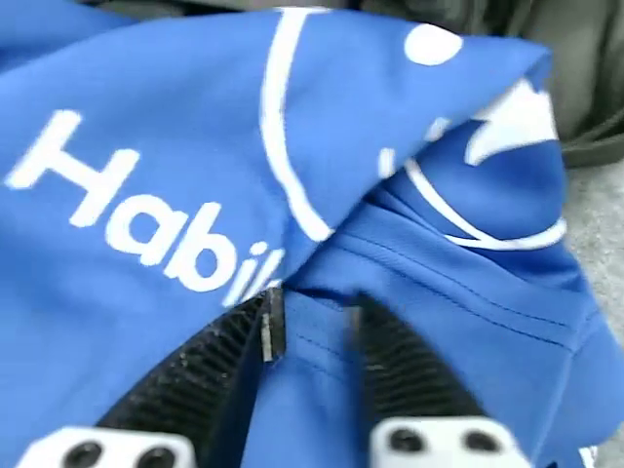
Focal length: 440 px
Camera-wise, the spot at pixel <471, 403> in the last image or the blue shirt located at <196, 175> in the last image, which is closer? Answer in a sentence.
The spot at pixel <471, 403> in the last image and the blue shirt located at <196, 175> in the last image differ in depth, and the closer of them is the spot at pixel <471, 403> in the last image.
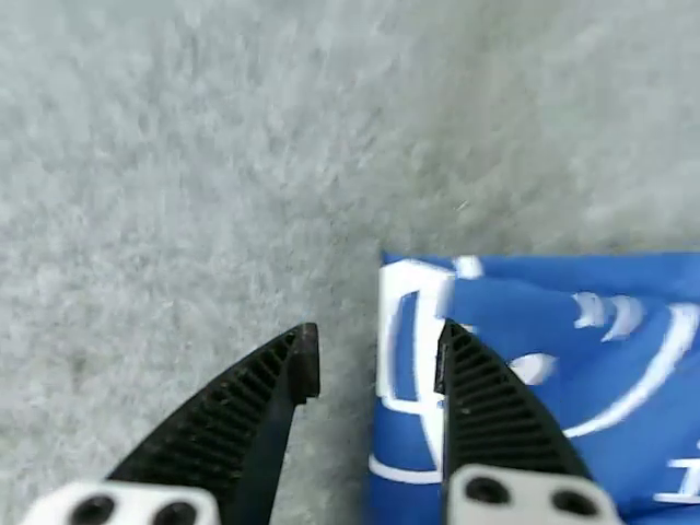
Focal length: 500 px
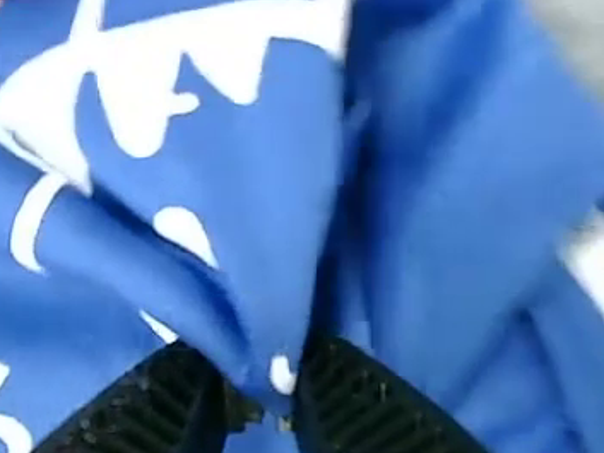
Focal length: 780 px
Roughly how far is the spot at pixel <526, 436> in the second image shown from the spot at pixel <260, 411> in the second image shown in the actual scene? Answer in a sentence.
The direct distance between the spot at pixel <526, 436> in the second image shown and the spot at pixel <260, 411> in the second image shown works out to 49 millimetres.
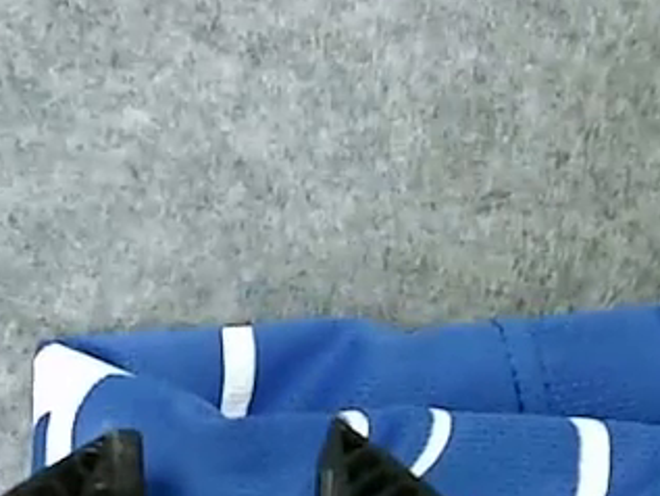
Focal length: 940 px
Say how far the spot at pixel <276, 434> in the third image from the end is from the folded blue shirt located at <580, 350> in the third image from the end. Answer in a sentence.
The distance from the spot at pixel <276, 434> in the third image from the end to the folded blue shirt located at <580, 350> in the third image from the end is 93 millimetres.
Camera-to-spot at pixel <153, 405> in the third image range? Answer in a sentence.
The spot at pixel <153, 405> in the third image has a depth from the camera of 105 millimetres.
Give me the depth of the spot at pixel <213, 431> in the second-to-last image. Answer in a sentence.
The distance from the camera to the spot at pixel <213, 431> in the second-to-last image comes out to 114 millimetres.
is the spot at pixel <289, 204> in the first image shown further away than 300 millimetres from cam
No.
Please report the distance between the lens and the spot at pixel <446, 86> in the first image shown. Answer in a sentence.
The distance from the camera to the spot at pixel <446, 86> in the first image shown comes out to 106 millimetres.
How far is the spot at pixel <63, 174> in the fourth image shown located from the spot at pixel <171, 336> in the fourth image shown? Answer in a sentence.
The straight-line distance between the spot at pixel <63, 174> in the fourth image shown and the spot at pixel <171, 336> in the fourth image shown is 32 millimetres.
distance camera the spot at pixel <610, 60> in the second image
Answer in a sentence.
The range from the camera to the spot at pixel <610, 60> in the second image is 182 millimetres.
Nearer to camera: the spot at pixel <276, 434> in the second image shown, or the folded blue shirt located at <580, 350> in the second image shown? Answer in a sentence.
In the depth comparison of the spot at pixel <276, 434> in the second image shown and the folded blue shirt located at <580, 350> in the second image shown, the closer one is the spot at pixel <276, 434> in the second image shown.
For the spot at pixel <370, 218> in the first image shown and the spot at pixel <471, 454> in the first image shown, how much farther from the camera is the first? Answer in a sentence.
Seen from the camera, the spot at pixel <370, 218> in the first image shown lies further off than the spot at pixel <471, 454> in the first image shown by about 53 millimetres.
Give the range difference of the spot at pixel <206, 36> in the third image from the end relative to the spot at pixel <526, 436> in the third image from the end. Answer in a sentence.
The front-to-back separation from the spot at pixel <526, 436> in the third image from the end back to the spot at pixel <206, 36> in the third image from the end is 69 millimetres.
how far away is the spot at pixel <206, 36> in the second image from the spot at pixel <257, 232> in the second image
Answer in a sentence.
A string stretched from the spot at pixel <257, 232> in the second image to the spot at pixel <206, 36> in the second image would measure 63 millimetres.
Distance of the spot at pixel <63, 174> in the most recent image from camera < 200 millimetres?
Yes.
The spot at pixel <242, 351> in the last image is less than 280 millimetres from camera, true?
Yes.
